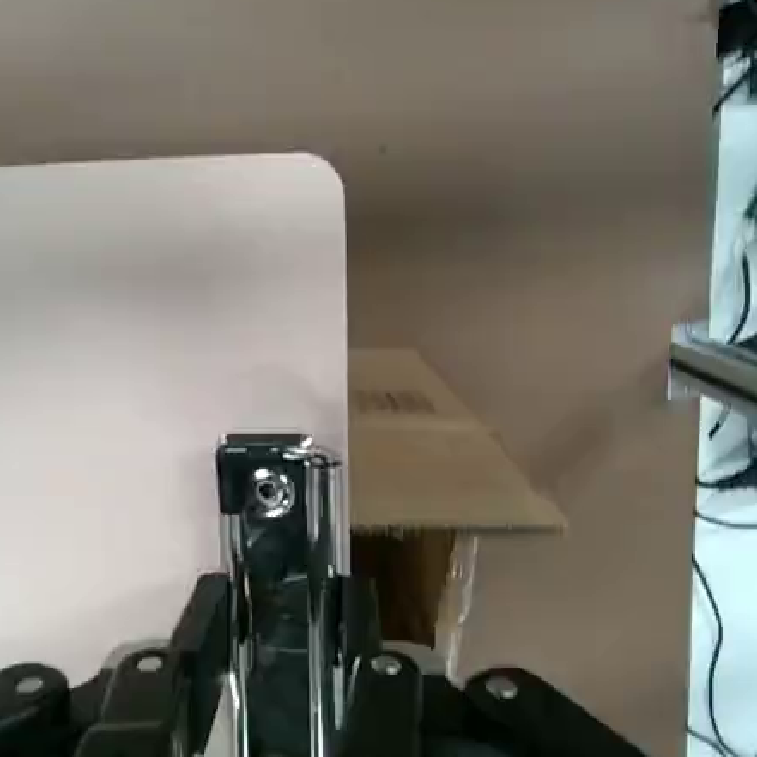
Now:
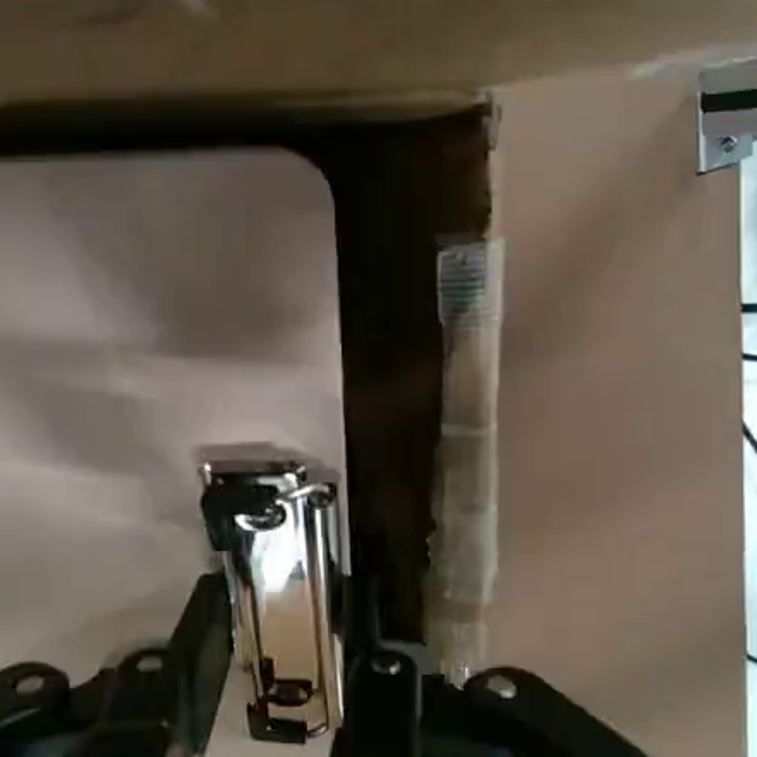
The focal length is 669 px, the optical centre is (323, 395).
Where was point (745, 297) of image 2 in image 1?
[700, 477]
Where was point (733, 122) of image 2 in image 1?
[686, 379]
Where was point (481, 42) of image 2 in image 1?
[458, 476]
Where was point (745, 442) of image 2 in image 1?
[693, 569]
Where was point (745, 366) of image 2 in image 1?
[697, 521]
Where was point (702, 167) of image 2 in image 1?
[669, 397]
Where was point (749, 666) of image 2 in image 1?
[689, 739]
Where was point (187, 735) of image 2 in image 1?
on the gripper
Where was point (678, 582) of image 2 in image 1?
[635, 660]
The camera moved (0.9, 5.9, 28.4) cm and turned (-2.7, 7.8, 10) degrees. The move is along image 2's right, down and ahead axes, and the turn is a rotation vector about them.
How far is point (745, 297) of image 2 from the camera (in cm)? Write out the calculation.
In image 1: (700, 477)
Lens distortion: small
Without the rotation = (700, 477) rotated by (2.7, -7.8, -10) degrees = (593, 386)
Shift in x = 593 − 745 = -152 px
Pixels from centre = 593 − 323 = 270 px
Depth = (focal length × move right − pixels from centre × move ahead) ÷ shift = (669 × 0.9 − 270 × 28.4) ÷ (-152) = (602.1 − 7668) ÷ (-152) = -7065.9 ÷ (-152) = 46.5 cm
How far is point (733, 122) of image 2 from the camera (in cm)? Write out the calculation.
In image 1: (686, 379)
Lens distortion: small
Without the rotation = (686, 379) rotated by (2.7, -7.8, -10) degrees = (567, 298)
Shift in y = 298 − 122 = 176 px
Pixels from centre = 298 − 395 = -97 px
Depth = (focal length × move down − pixels from centre × move ahead) ÷ shift = (669 × 5.9 − (-97) × 28.4) ÷ 176 = (3947.1 − (-2754.8)) ÷ 176 = 6701.9 ÷ 176 = 38.1 cm
